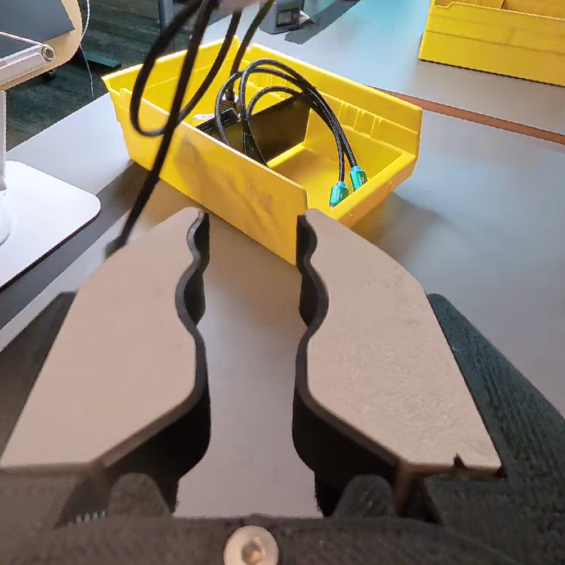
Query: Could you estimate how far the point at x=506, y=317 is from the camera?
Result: Roughly 43.7 centimeters
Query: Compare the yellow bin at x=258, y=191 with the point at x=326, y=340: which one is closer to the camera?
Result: The point at x=326, y=340
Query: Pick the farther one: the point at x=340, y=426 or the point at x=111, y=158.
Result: The point at x=111, y=158
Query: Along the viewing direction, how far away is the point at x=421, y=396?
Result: Roughly 7.6 centimeters
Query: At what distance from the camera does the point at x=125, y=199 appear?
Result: Roughly 49.1 centimeters
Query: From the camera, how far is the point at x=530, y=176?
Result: Roughly 60.1 centimeters
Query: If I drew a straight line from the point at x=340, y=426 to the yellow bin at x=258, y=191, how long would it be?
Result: Roughly 35.4 centimeters
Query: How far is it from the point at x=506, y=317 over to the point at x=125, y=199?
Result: Roughly 40.5 centimeters
